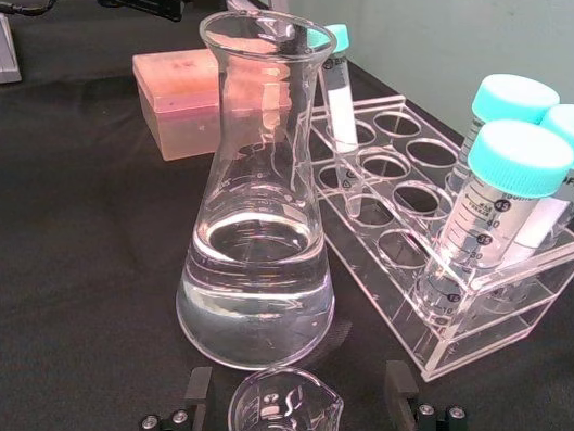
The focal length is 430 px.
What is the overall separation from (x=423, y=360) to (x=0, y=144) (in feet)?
1.157

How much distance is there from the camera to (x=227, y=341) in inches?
7.89

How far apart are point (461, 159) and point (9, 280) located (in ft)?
0.852

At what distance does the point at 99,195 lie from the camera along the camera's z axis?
305mm

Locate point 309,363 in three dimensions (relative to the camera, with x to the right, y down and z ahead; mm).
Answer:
(12, 77, 221)

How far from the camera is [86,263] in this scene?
257 mm

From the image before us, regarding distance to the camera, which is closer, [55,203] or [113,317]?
[113,317]

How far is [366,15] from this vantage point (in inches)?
40.36

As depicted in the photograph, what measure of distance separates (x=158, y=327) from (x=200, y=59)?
0.235m

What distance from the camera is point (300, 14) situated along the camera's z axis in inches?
50.29

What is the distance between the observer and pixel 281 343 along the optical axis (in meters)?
0.204

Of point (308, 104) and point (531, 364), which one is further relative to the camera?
point (531, 364)

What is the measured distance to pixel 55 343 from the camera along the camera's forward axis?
0.215 m

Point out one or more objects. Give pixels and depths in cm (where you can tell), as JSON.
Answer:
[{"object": "clear rack", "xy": [480, 300]}, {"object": "black worktop", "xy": [47, 251], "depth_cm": 26.2}, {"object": "pink box", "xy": [185, 98], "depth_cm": 32.0}, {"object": "small glass beaker", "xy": [284, 418]}, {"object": "conical flask", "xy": [254, 241], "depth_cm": 18.2}]

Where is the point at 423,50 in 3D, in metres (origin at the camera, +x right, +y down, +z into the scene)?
(0.285, -0.344, 0.901)

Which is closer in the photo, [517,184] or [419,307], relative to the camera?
[517,184]

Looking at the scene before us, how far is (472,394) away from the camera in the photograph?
214 millimetres

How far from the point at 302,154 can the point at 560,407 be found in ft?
0.602
